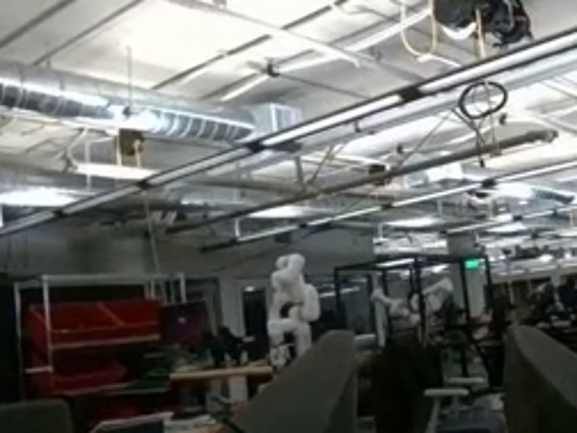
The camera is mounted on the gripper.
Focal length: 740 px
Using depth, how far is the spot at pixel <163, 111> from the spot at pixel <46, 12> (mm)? roughly 931 mm
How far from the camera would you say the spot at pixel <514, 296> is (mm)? The depth is 4786 mm.
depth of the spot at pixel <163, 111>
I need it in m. 4.517 m or so.
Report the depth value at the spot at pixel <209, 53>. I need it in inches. It's 171.7 in away.
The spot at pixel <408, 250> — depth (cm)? Somewhere near 508.7 cm.
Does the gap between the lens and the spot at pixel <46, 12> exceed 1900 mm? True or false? True.
